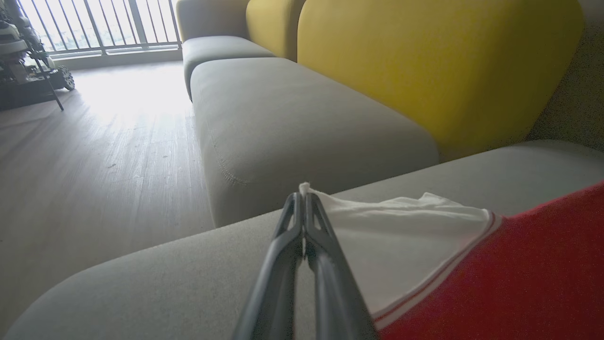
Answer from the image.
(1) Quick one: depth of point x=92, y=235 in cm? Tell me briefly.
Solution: Point x=92, y=235 has a depth from the camera of 74 cm.
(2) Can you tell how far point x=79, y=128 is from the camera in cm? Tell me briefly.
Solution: Point x=79, y=128 appears at a camera distance of 134 cm.
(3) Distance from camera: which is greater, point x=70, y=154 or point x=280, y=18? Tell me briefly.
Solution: For point x=70, y=154 versus point x=280, y=18, the deeper object is point x=280, y=18.
